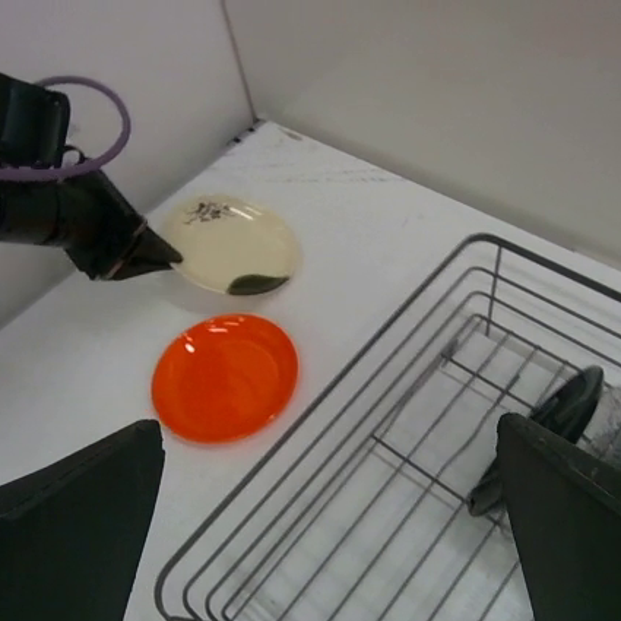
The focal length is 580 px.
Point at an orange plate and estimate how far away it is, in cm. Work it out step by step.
Position in the image: (224, 380)
Opposite edges: (158, 411), (293, 344)
Apparent size = √((293 − 158)² + (411 − 344)²) = 151 px
True size ≈ 15.0 cm
Distance from the camera = focal length × true size / apparent size = 580 × 15.0 / 151 = 57.6 cm
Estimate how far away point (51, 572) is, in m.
0.094
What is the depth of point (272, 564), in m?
0.490
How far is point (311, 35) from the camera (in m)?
0.683
